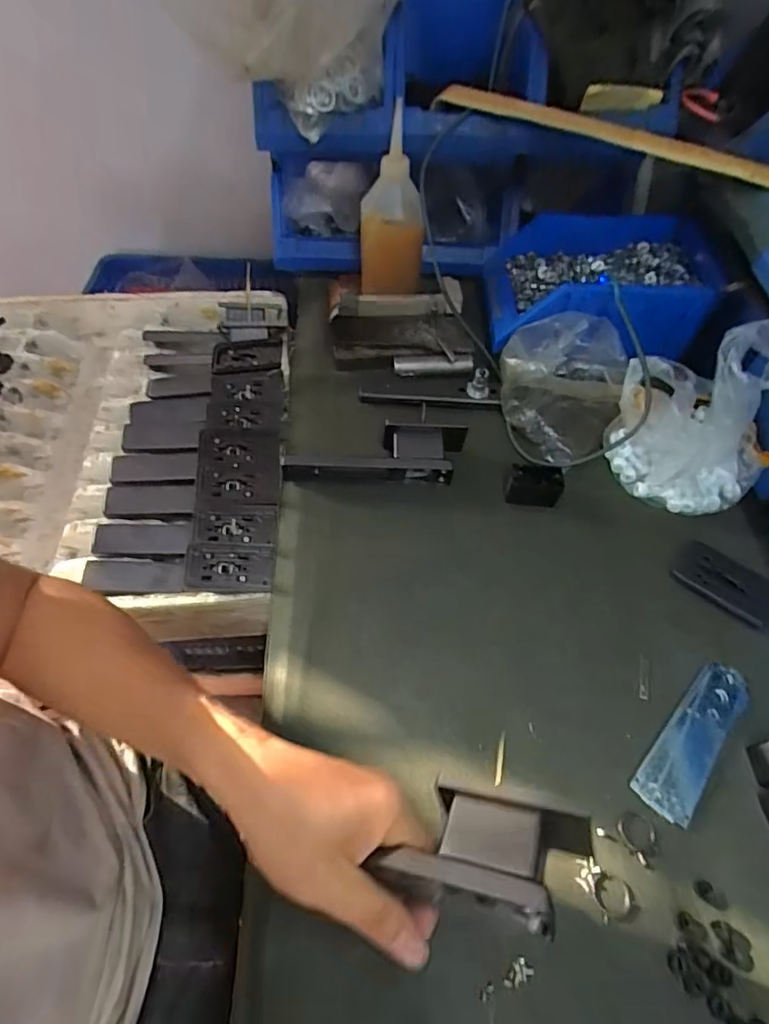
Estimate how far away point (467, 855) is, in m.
0.269
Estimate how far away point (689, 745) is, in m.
0.430
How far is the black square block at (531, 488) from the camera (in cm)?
54.4
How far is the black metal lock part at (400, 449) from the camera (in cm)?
55.3
